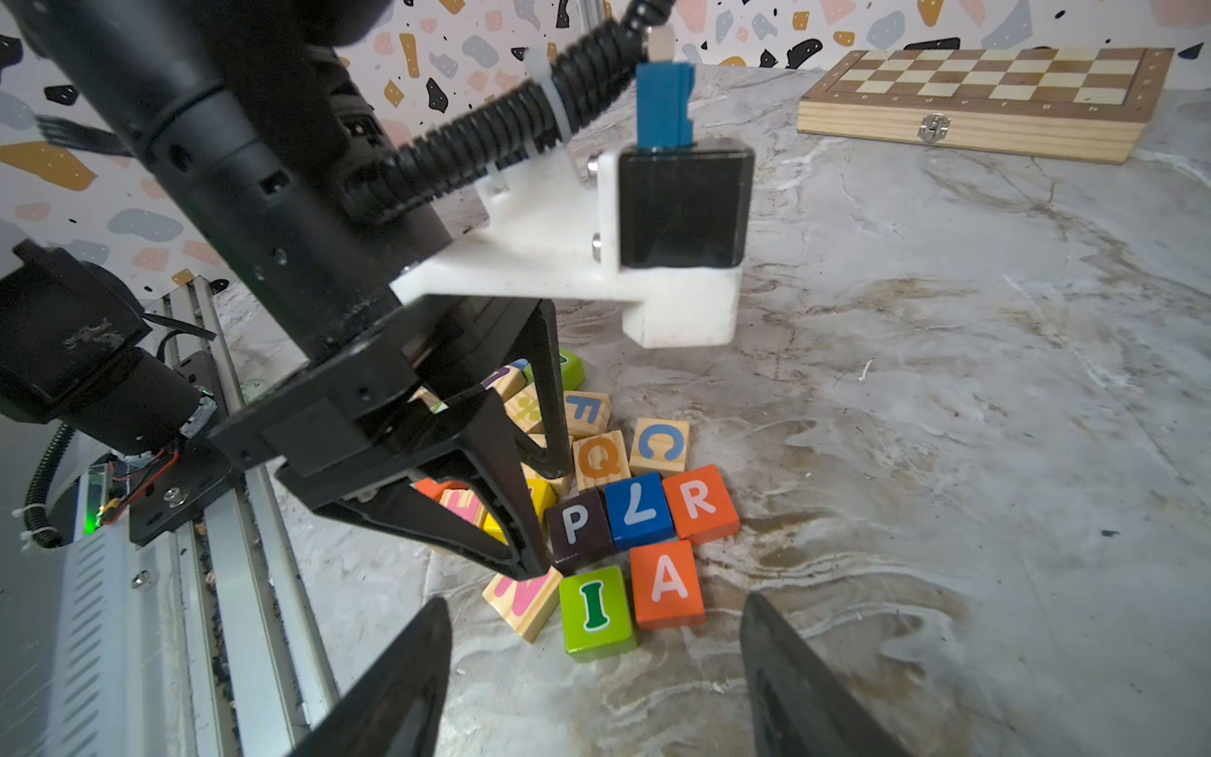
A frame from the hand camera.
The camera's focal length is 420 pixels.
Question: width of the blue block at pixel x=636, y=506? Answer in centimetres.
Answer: 3.0 cm.

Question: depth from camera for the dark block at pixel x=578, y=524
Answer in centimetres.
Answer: 21.4 cm.

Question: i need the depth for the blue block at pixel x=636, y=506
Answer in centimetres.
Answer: 21.2 cm.

